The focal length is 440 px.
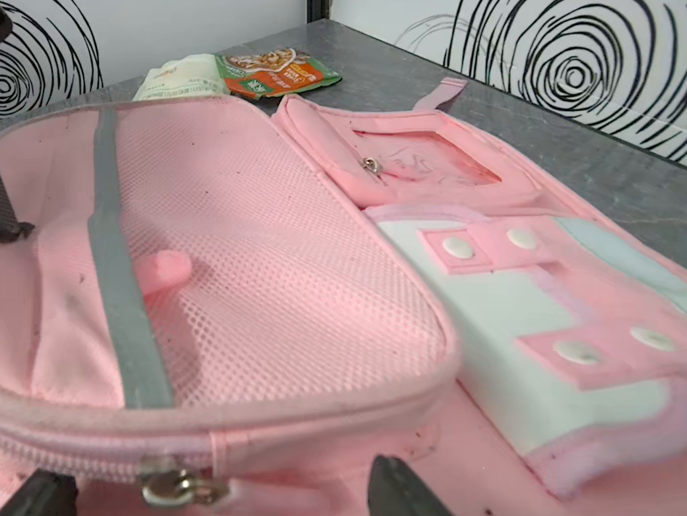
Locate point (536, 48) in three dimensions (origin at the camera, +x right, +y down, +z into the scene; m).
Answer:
(0.204, -0.221, 0.559)

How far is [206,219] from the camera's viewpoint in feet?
0.539

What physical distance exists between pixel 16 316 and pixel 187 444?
0.180 ft

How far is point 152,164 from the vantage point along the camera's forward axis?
0.189m

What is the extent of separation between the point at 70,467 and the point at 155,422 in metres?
0.018

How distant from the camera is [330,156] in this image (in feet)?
0.860

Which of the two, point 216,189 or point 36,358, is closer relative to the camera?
point 36,358

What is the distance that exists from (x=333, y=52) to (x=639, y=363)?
1.826ft

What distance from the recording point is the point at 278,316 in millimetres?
127

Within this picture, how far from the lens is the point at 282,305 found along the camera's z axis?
0.132 m

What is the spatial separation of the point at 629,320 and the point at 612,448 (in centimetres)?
6.9

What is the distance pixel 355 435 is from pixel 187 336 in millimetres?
45

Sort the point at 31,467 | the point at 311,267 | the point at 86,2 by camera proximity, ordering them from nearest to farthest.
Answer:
1. the point at 31,467
2. the point at 311,267
3. the point at 86,2

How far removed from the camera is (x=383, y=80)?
57.6 cm

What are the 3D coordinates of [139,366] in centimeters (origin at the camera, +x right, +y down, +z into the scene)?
(-4.7, 2.4, 9.5)

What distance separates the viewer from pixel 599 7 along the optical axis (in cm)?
50.4

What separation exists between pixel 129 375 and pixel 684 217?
43.8cm

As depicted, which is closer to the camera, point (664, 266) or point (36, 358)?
point (36, 358)

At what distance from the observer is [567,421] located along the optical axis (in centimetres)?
16.3

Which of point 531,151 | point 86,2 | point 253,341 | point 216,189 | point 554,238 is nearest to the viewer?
point 253,341

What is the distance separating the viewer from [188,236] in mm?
150

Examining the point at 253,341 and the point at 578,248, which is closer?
the point at 253,341

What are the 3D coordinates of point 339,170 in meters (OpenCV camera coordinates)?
(-0.005, -0.047, 0.258)
